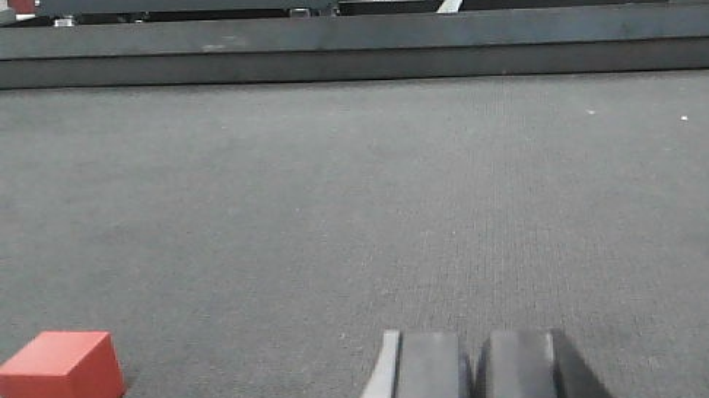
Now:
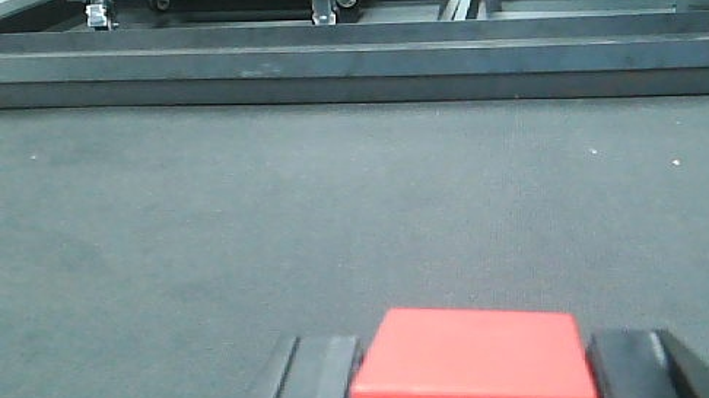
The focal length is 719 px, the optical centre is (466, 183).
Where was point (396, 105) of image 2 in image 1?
[372, 82]
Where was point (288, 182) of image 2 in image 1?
[245, 143]
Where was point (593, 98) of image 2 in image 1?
[587, 73]
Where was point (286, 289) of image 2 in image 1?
[230, 231]
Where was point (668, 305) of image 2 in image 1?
[691, 236]
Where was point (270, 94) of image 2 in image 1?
[235, 71]
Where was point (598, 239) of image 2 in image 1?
[602, 182]
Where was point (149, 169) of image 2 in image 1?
[89, 135]
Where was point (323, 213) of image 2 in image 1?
[282, 166]
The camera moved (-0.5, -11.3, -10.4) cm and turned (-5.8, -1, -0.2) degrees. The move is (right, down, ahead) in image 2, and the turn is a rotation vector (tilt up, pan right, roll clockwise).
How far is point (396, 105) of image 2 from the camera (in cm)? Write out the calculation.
In image 1: (372, 82)
Lens distortion: small
With the camera's turn undone = (372, 82) rotated by (5.8, 1, 0.2) degrees = (384, 6)
Shift in y = 6 - 105 = -99 px
Pixels from centre = 6 - 183 = -177 px
Depth = (focal length * move down - pixels from centre * move ahead) / shift = (719 * (-11.3) - (-177) * (-10.4)) / (-99) = (-8124.7 - 1840.8) / (-99) = -9965.5 / (-99) = 100.7 cm
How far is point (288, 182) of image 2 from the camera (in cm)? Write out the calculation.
In image 1: (245, 143)
Lens distortion: small
With the camera's turn undone = (245, 143) rotated by (5.8, 1, 0.2) degrees = (257, 69)
Shift in y = 69 - 182 = -113 px
Pixels from centre = 69 - 183 = -114 px
Depth = (focal length * move down - pixels from centre * move ahead) / shift = (719 * (-11.3) - (-114) * (-10.4)) / (-113) = (-8124.7 - 1185.6) / (-113) = -9310.3 / (-113) = 82.4 cm
